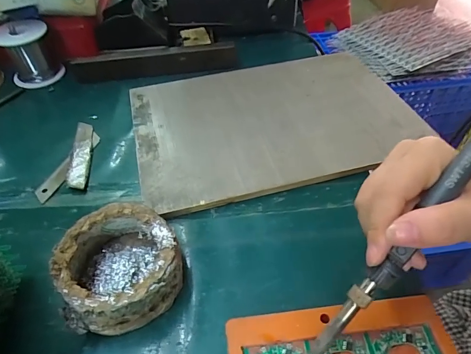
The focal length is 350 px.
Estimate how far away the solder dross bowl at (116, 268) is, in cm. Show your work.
Endpoints: (49, 268), (183, 268)
Actual size ≈ 9.9 cm
Size in pixels = 183 − 49 = 134 px
Distance from the camera = focal length × actual size ÷ size in pixels = 350 × 9.9 ÷ 134 = 25.9 cm
